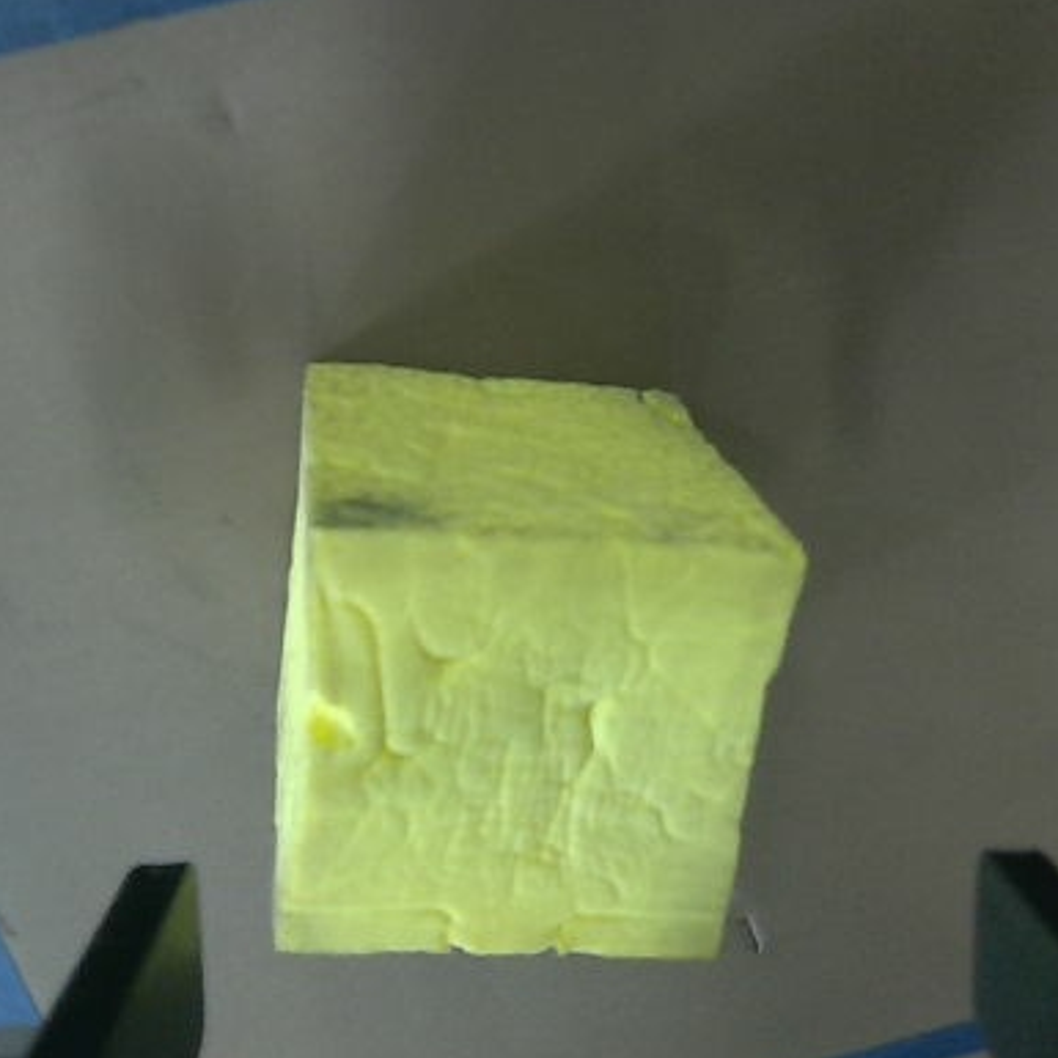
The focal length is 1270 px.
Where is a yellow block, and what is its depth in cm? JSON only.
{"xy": [526, 704], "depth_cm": 15.3}
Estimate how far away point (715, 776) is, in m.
0.160
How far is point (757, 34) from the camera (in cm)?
18.6
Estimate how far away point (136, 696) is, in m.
0.213
